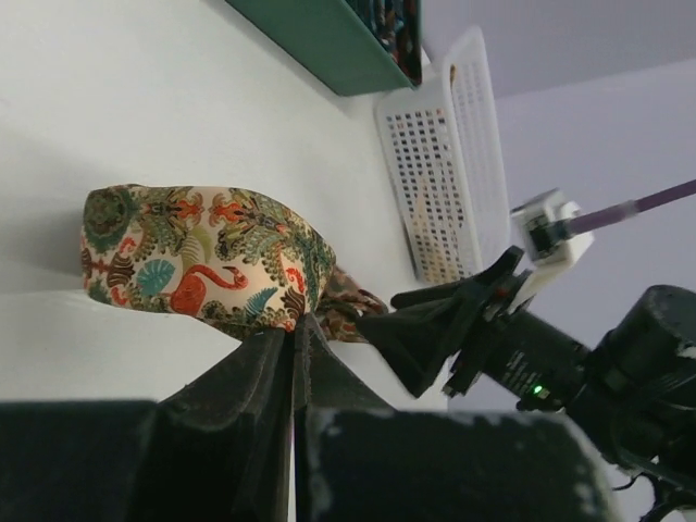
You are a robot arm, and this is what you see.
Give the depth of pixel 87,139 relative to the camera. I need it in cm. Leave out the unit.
24.6

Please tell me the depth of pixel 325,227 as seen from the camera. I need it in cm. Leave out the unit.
47.8

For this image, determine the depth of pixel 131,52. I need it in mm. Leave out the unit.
274

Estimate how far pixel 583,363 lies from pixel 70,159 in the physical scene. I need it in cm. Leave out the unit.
32.9

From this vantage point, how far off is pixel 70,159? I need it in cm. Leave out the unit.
23.6

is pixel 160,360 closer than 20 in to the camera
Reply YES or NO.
YES

